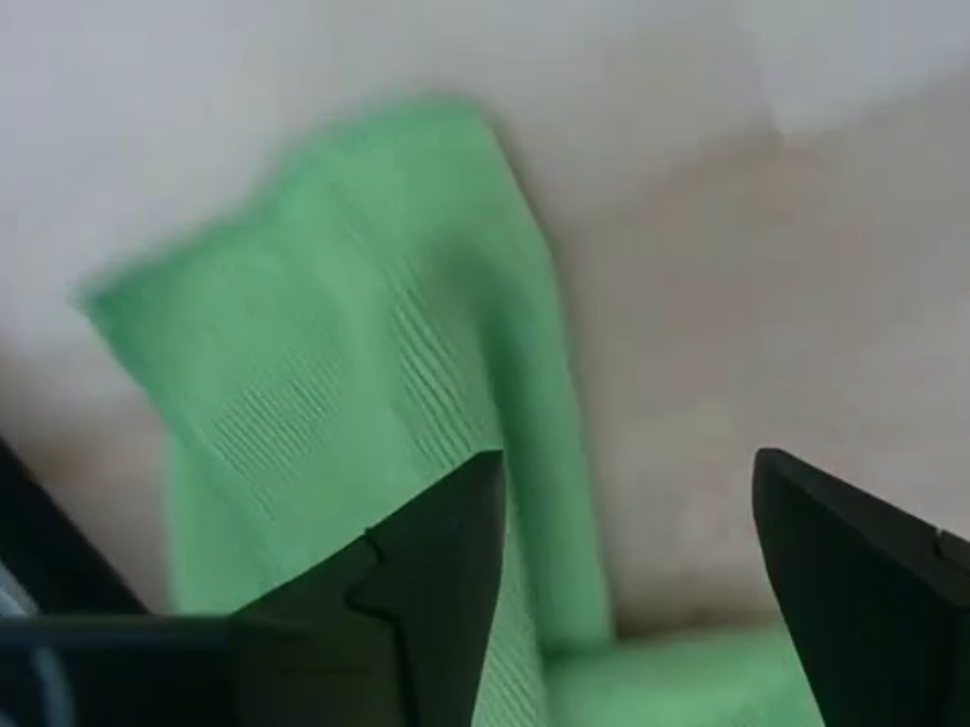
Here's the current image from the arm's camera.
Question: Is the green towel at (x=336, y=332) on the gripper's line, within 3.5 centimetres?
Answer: no

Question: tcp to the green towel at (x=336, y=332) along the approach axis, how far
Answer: 4.0 centimetres

